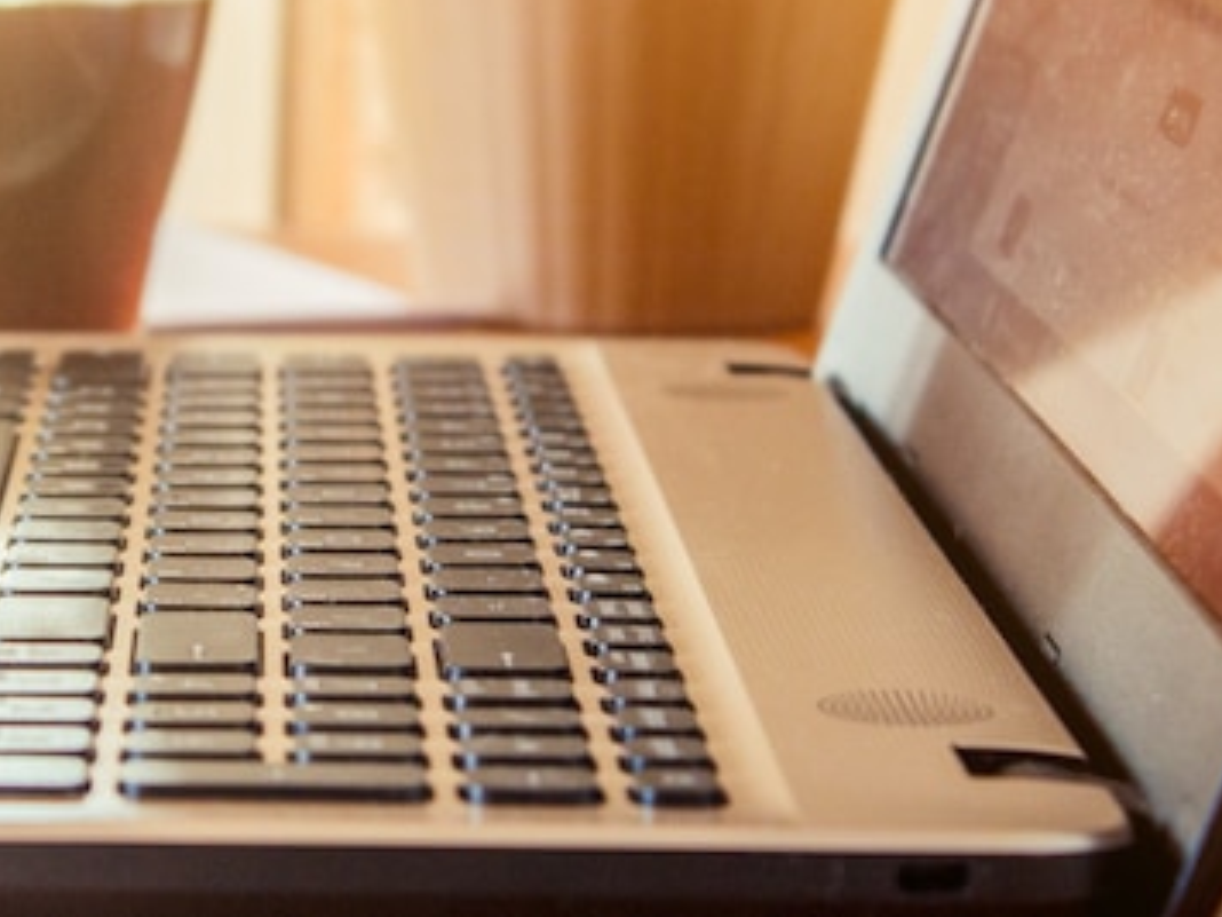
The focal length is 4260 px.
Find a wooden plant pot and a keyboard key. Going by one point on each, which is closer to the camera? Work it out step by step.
Wooden plant pot: at (629, 36), depth: about 82.9 cm
Keyboard key: at (276, 777), depth: about 52.2 cm
Comparison: 52.2 < 82.9
Closer to the camera: keyboard key
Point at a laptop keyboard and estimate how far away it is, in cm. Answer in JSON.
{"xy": [252, 592], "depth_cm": 58.8}
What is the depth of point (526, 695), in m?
0.549
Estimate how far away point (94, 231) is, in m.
0.791
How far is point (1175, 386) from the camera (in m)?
0.578
